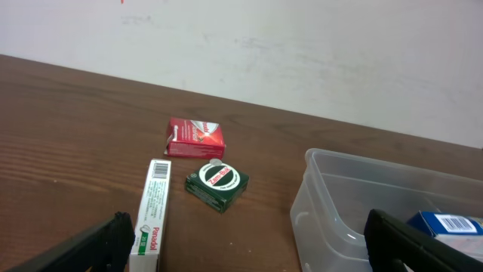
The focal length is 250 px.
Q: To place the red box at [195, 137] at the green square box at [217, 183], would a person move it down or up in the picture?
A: down
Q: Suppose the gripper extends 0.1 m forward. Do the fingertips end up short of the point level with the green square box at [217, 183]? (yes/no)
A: yes
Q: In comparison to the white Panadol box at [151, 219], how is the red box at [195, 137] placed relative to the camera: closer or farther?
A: farther
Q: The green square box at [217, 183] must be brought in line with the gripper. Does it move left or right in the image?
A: right
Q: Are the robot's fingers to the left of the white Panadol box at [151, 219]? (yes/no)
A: no
